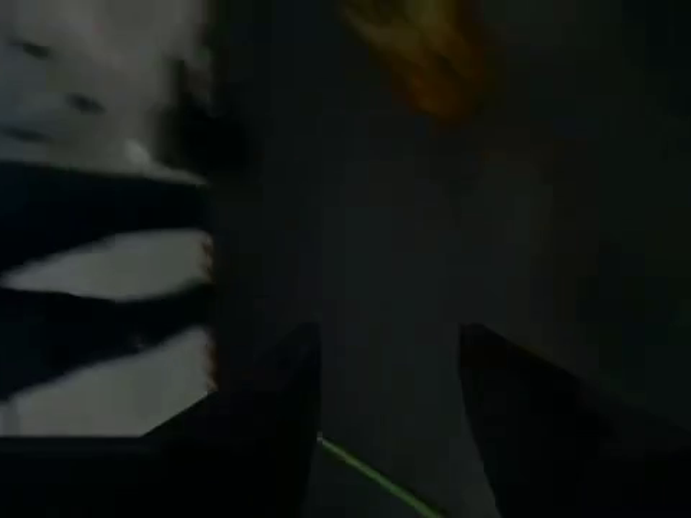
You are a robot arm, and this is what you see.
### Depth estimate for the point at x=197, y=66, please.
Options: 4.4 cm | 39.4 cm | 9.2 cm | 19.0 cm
39.4 cm

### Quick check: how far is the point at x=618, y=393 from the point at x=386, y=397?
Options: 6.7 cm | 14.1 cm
14.1 cm

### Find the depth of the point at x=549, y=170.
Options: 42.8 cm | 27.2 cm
27.2 cm

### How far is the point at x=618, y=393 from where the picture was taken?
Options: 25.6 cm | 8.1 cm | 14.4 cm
25.6 cm

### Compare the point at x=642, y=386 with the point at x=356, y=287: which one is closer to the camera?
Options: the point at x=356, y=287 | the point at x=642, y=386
the point at x=642, y=386

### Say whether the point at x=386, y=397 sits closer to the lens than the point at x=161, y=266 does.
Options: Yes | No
Yes

